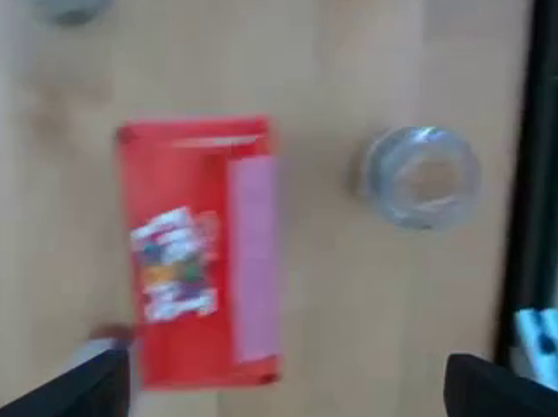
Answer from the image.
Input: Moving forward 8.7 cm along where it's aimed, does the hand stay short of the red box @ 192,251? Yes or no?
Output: No.
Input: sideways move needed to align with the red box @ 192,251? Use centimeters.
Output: Left: 2.1 cm.
